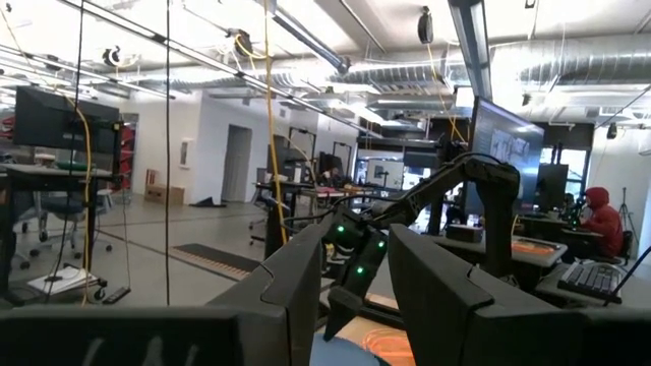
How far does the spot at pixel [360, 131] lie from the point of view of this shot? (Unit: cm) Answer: ~601.0 cm
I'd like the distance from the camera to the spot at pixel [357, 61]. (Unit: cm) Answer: ~463.3 cm
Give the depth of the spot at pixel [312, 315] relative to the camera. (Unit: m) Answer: ~0.084 m
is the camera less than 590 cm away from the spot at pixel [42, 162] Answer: yes
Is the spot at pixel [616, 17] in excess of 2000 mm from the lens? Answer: yes
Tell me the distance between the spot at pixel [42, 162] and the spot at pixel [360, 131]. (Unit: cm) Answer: ~454.3 cm
